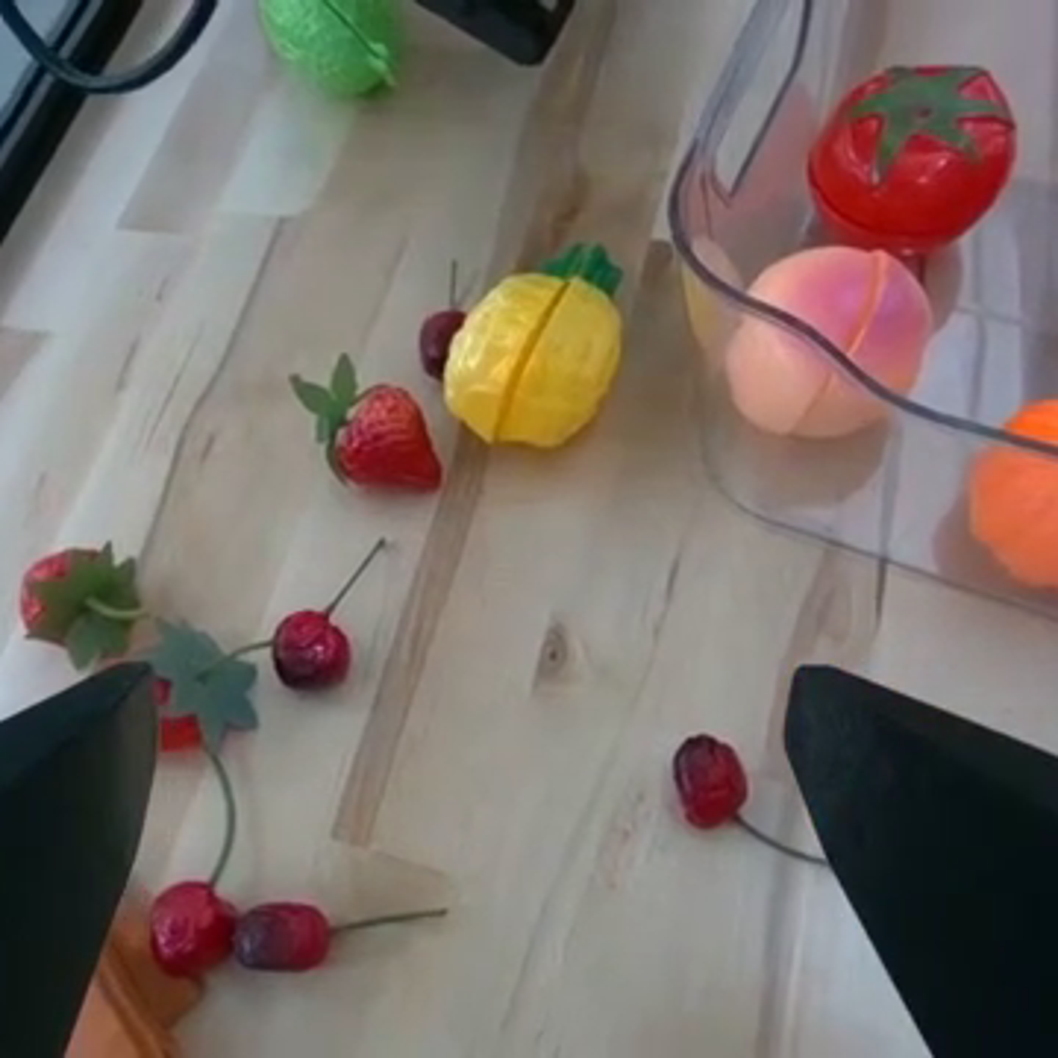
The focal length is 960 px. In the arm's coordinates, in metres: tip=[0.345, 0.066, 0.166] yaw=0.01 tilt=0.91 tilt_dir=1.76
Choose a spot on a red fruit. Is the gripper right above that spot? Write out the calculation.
Red fruit: pixel (189, 915)
Where the gripper would land: (567, 928)
Error right in the picture ~ -0.097 m
Error up in the picture ~ 0.004 m
Picture right, in the arm's axes = (cos(yaw), sin(yaw)) = (cos(0.01), sin(0.01)) = (1.000, 0.010)
Picture up, in the arm's axes = (-sin(yaw), cos(yaw)) = (-0.010, 1.000)
Move = error right * picture right + error up * picture up = -0.097 * (1.000, 0.010) + 0.004 * (-0.010, 1.000) = (-0.097, 0.003) m
Goal = tip + move = (0.345, 0.066) + (-0.097, 0.003) = (0.248, 0.069) m
Length of the move = sqrt((-0.097)**2 + 0.003**2) = 0.097 m
Lined up (within 0.02 m)? 0.097 >= 0.02, so no
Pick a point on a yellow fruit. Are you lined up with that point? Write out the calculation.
Yellow fruit: pixel (536, 351)
Where the gripper would land: (567, 928)
Error right in the picture ~ 0.007 m (measured parallel to the ground, though from here the point appears left of the landing spot)
Error up in the picture ~ 0.148 m
Picture right, in the arm's axes = (cos(yaw), sin(yaw)) = (cos(0.01), sin(0.01)) = (1.000, 0.010)
Picture up, in the arm's axes = (-sin(yaw), cos(yaw)) = (-0.010, 1.000)
Move = error right * picture right + error up * picture up = 0.007 * (1.000, 0.010) + 0.148 * (-0.010, 1.000) = (0.006, 0.148) m
Goal = tip + move = (0.345, 0.066) + (0.006, 0.148) = (0.351, 0.214) m
Length of the move = sqrt(0.006**2 + 0.148**2) = 0.148 m
Lined up (within 0.02 m)? 0.148 >= 0.02, so no
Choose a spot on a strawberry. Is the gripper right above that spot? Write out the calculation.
Strawberry: pixel (371, 427)
Where the gripper would land: (567, 928)
Error right in the picture ~ -0.045 m
Error up in the picture ~ 0.140 m
Picture right, in the arm's axes = (cos(yaw), sin(yaw)) = (cos(0.01), sin(0.01)) = (1.000, 0.010)
Picture up, in the arm's axes = (-sin(yaw), cos(yaw)) = (-0.010, 1.000)
Move = error right * picture right + error up * picture up = -0.045 * (1.000, 0.010) + 0.140 * (-0.010, 1.000) = (-0.046, 0.140) m
Goal = tip + move = (0.345, 0.066) + (-0.046, 0.140) = (0.299, 0.206) m
Length of the move = sqrt((-0.046)**2 + 0.140**2) = 0.147 m
Lined up (within 0.02 m)? 0.147 >= 0.02, so no
